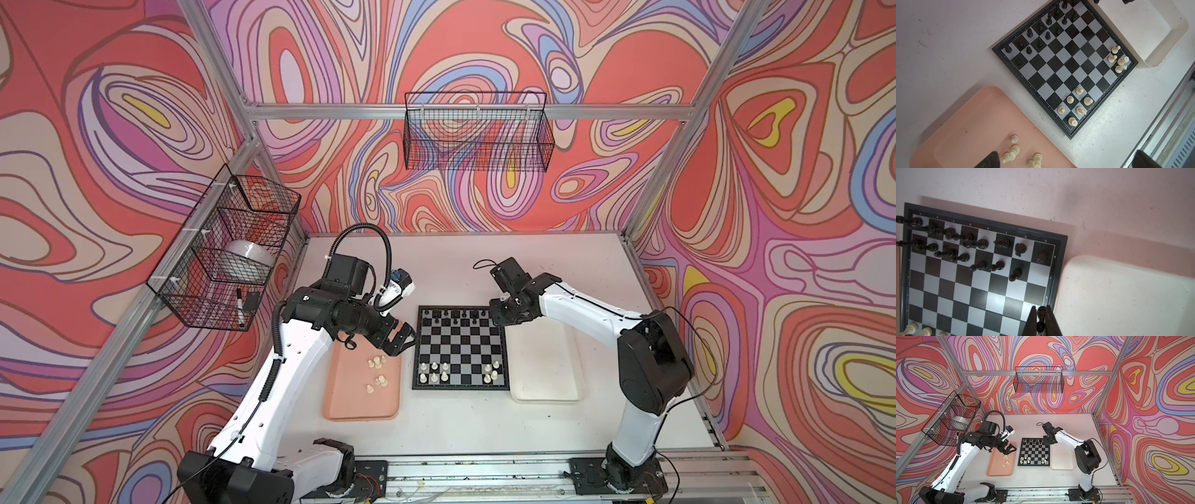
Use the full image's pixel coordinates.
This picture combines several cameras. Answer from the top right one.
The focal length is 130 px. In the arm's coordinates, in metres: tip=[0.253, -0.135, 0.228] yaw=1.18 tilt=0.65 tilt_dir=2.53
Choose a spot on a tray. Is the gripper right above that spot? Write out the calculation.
Tray: pixel (954, 153)
Spot straight below the gripper: (1047, 124)
Offset right in the picture ≈ -0.184 m
Offset up in the picture ≈ -0.047 m
Picture right, in the arm's axes = (cos(yaw), sin(yaw)) = (cos(1.18), sin(1.18)) = (0.381, 0.925)
Picture up, in the arm's axes = (-sin(yaw), cos(yaw)) = (-0.925, 0.381)
Move = offset right × picture right + offset up × picture up = -0.184 × (0.381, 0.925) + (-0.047) × (-0.925, 0.381) = (-0.027, -0.188) m
Target = tip + move = (0.253, -0.135) + (-0.027, -0.188) = (0.226, -0.323) m
Length of the move = √((-0.027)² + (-0.188)²) = 0.190 m
Lined up (within 0.02 m)? 0.190 ≥ 0.02, so no
